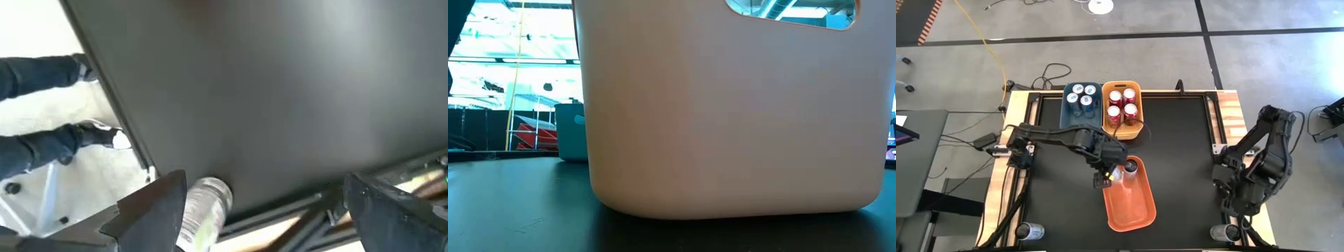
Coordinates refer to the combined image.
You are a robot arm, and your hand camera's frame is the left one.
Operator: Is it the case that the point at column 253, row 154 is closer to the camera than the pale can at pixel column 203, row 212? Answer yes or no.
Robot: No
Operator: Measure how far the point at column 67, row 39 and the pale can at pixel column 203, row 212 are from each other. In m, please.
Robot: 1.402 m
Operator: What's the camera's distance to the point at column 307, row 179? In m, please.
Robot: 0.342 m
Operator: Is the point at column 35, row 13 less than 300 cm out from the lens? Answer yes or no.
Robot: Yes
